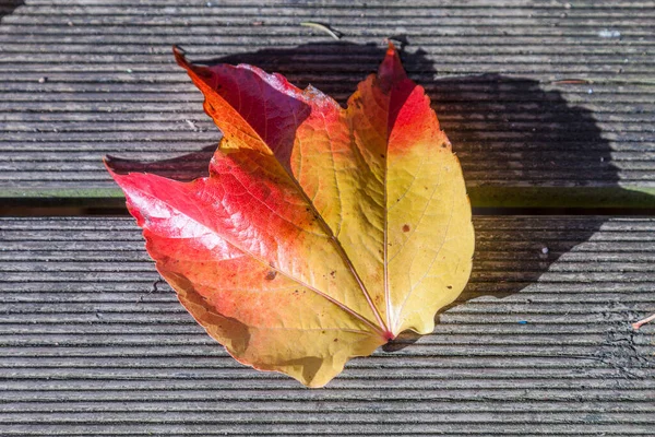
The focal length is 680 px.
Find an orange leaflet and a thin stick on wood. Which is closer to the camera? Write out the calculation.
Orange leaflet: pixel (312, 219), depth ≈ 23.5 cm
Thin stick on wood: pixel (322, 28), depth ≈ 27.7 cm
Compare the depths: 23.5 < 27.7
Closer: orange leaflet
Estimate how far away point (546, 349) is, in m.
0.268
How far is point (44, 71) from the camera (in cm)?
27.6
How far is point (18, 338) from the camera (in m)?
0.269
